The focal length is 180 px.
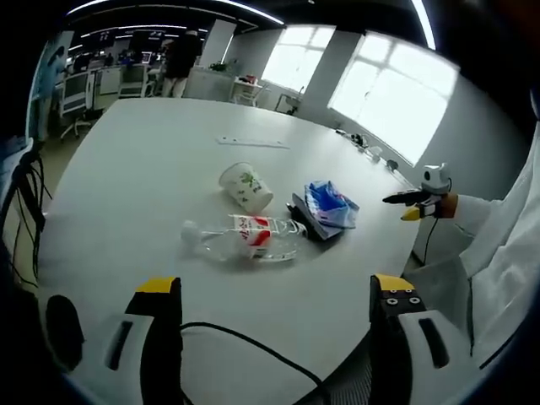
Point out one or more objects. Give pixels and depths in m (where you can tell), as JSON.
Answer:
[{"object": "clear plastic bottle", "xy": [245, 238]}, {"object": "white table", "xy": [126, 177], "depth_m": 0.257}, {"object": "white paper cup", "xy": [246, 186], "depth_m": 0.292}, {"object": "dark flat pouch", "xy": [320, 228], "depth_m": 0.301}, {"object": "thin pale strip", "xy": [251, 142], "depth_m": 0.575}, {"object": "black cable", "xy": [247, 340]}]

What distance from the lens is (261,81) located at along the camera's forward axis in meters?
3.907

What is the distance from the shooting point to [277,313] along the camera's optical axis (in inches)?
7.76

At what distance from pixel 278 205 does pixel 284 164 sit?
20.6cm

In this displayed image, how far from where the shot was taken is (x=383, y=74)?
1805 mm

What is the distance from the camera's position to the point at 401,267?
14.15 inches

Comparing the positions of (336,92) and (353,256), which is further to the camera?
(336,92)

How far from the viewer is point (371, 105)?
6.955 feet

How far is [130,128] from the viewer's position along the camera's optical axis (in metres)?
0.384

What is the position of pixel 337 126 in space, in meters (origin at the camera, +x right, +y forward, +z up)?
(1.013, 2.627, 1.227)

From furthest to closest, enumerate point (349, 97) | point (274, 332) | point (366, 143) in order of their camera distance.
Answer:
point (349, 97)
point (366, 143)
point (274, 332)

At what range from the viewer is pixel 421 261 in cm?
188.4

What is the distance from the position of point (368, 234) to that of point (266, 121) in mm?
726

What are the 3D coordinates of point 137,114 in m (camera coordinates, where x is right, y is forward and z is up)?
(-0.533, 0.473, 0.335)

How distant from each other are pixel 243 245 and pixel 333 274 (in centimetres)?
17.3

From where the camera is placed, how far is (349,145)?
1.309 metres

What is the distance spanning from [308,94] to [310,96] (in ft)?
0.266

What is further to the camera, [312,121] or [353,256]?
[312,121]
